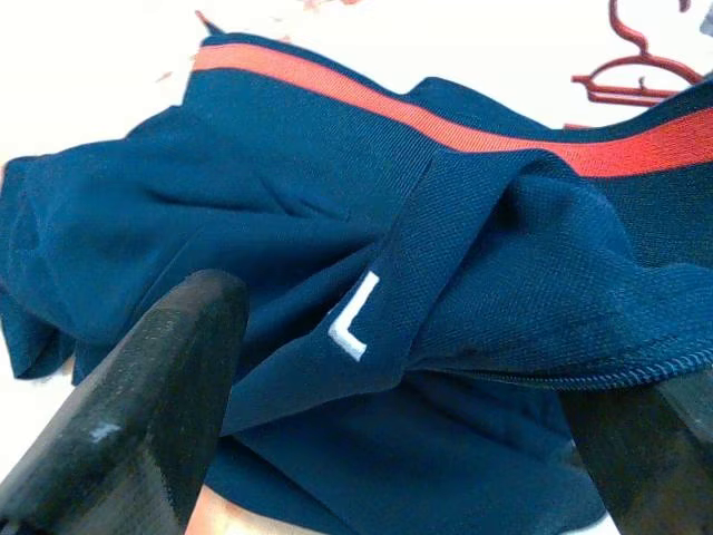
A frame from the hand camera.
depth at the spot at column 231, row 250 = 0.122 meters.
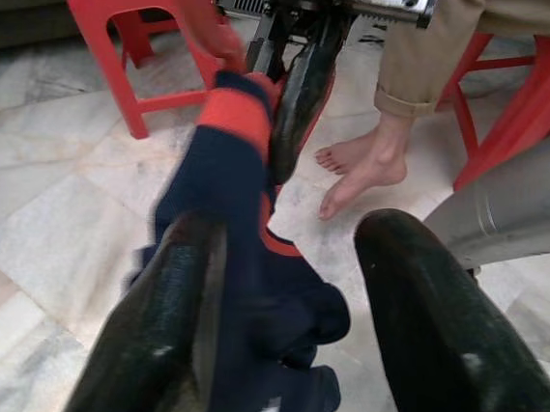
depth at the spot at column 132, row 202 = 1.033 meters.
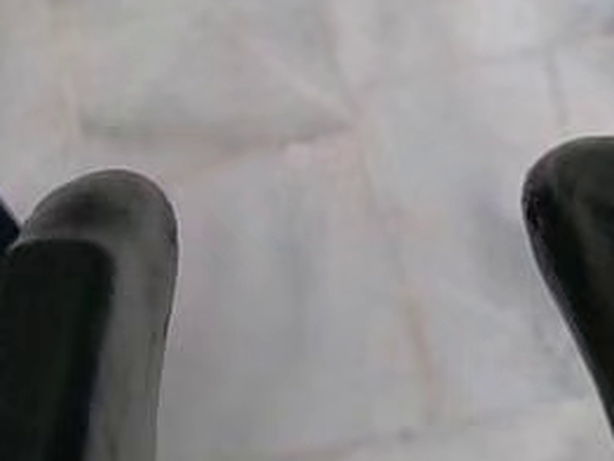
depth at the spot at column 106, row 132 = 0.863 meters.
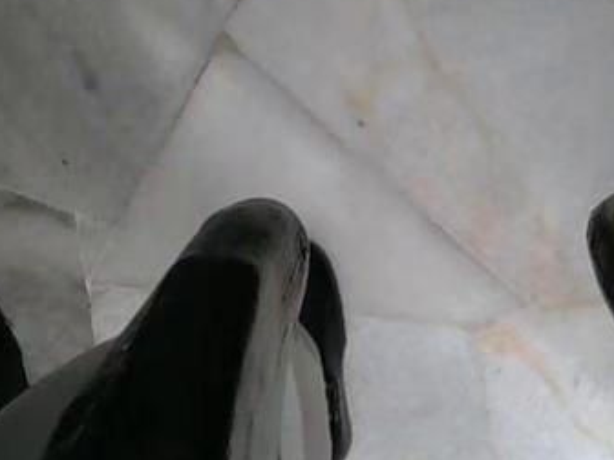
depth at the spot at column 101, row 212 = 0.653 meters.
